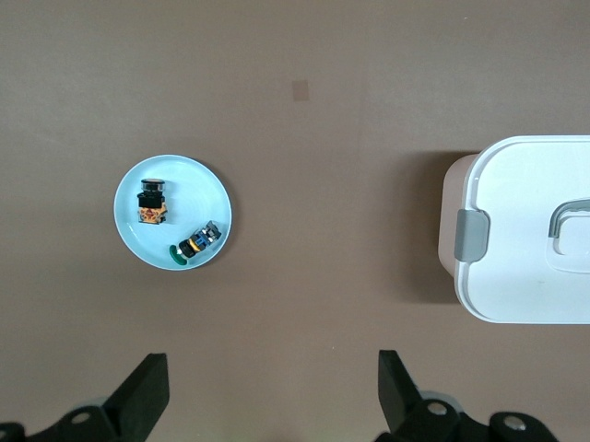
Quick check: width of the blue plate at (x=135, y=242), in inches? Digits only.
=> 7.4
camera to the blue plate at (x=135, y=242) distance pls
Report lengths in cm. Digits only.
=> 58.0
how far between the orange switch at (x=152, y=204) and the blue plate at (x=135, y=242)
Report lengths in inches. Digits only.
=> 3.2
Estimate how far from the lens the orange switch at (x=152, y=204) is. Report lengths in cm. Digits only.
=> 54.7
